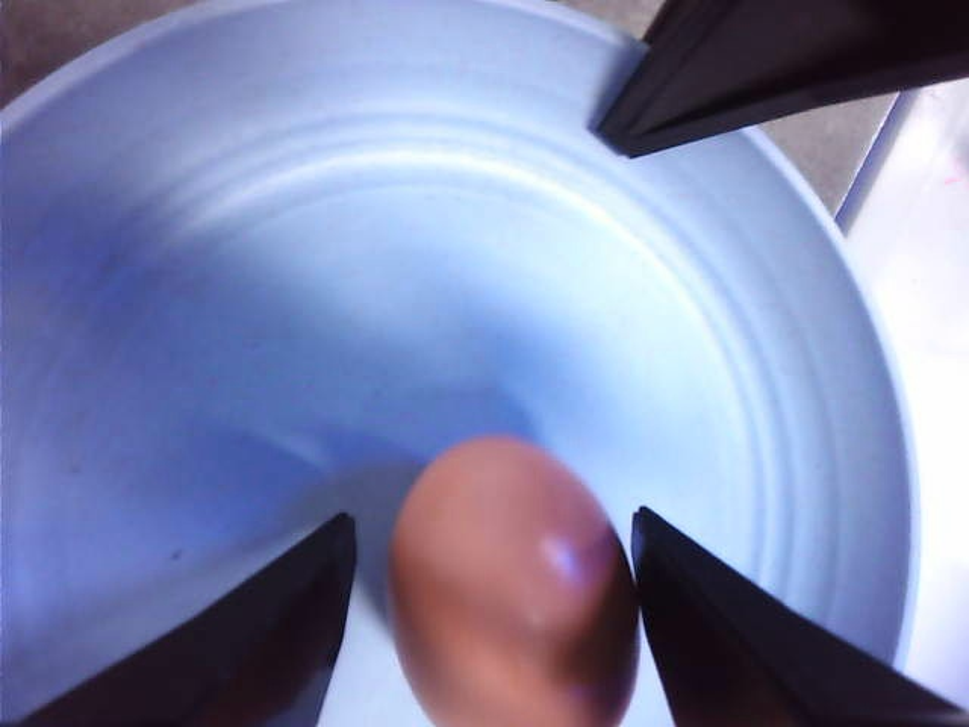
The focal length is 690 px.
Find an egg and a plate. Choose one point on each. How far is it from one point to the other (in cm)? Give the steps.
Egg: at (517, 612), depth ≈ 10.6 cm
Plate: at (330, 241), depth ≈ 16.5 cm
Offset in the image plane ≈ 8.0 cm
Depth offset = 16.5 - 10.6 = 5.9 cm
Total distance = sqrt(offset in the image plane^2 + depth offset^2) = sqrt(8.0^2 + 5.9^2) = 9.9 cm
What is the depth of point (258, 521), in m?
0.155
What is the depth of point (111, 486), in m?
0.141
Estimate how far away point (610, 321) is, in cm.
17.8
